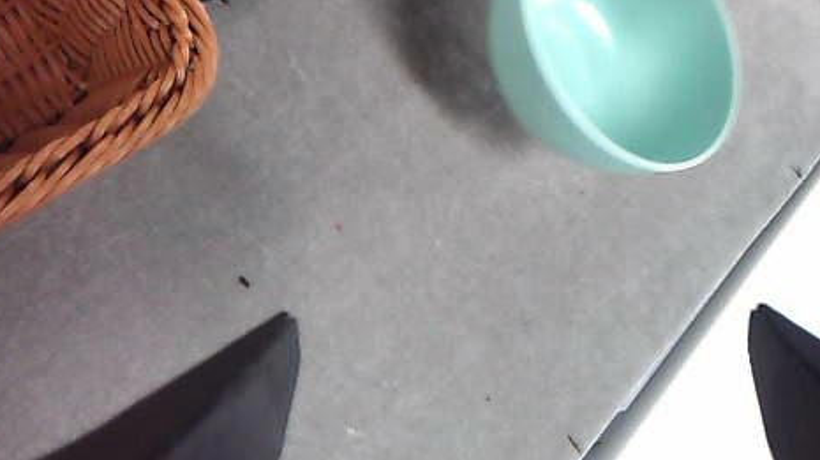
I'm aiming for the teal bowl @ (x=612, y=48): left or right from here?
right
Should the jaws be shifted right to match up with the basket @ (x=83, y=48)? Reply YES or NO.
NO
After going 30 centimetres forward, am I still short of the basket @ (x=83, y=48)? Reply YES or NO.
NO
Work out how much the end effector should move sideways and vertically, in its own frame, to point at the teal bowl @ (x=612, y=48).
right by 42 millimetres, down by 26 millimetres
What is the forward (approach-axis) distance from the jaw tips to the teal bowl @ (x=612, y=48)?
about 283 millimetres
